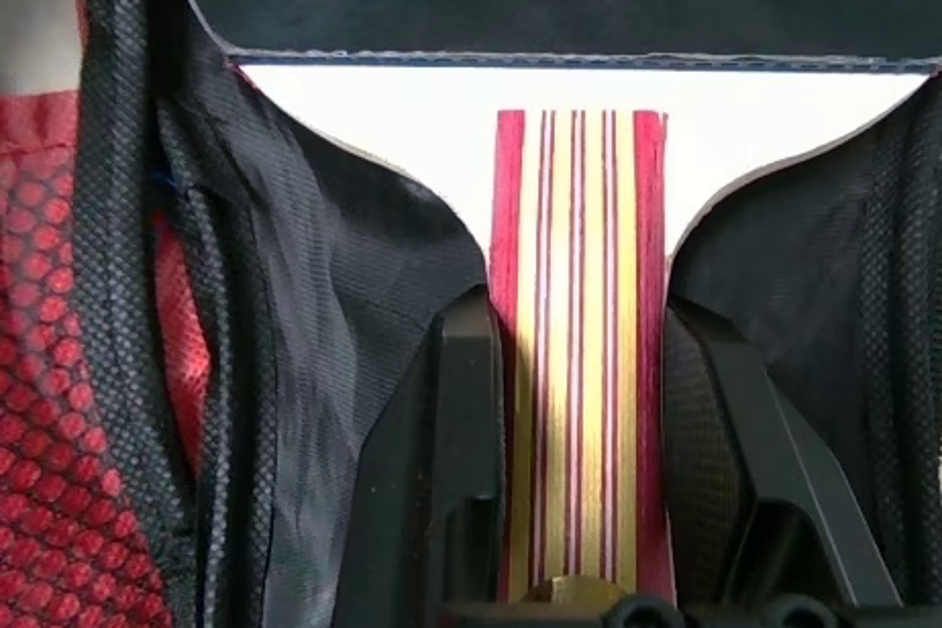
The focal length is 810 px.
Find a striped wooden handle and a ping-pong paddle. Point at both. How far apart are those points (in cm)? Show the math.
Striped wooden handle: pixel (578, 257), depth ≈ 12.6 cm
Ping-pong paddle: pixel (588, 3), depth ≈ 13.6 cm
Difference across the image ≈ 4.3 cm
Depth difference = 13.6 − 12.6 = 1.0 cm
Total distance = √(difference across the image² + depth difference²) = √(4.3² + 1.0²) = 4.4 cm
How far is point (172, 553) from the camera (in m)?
0.131
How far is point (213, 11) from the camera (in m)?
0.130
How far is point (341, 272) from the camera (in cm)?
13.8
